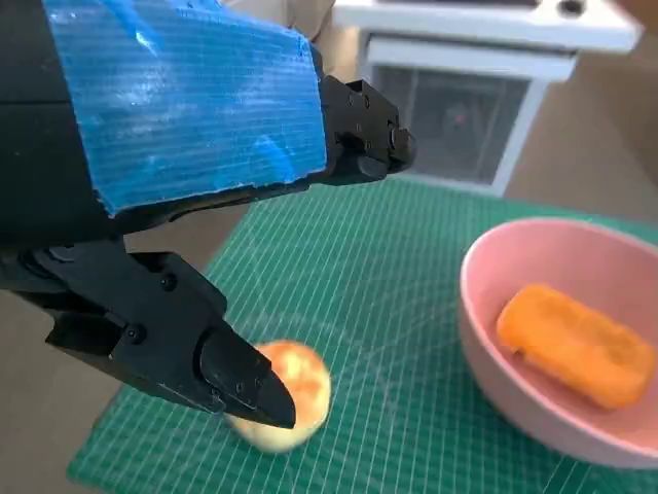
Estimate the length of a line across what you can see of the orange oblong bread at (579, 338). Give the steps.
Actual size ~ 5.7 cm
Endpoints: (556, 379), (596, 311)
Apparent size = sqrt((596 - 556)**2 + (379 - 311)**2) = 79 px
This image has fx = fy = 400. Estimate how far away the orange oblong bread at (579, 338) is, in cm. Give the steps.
Depth = focal length * actual size / apparent size = 400 * 5.7 / 79 = 28.9 cm
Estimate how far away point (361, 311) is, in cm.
38.3
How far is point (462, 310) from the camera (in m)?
0.28
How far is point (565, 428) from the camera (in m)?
0.22
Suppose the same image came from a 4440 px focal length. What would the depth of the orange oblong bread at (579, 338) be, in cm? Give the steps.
Depth = focal length * actual size / apparent size = 4440 * 5.7 / 79 = 320.4 cm
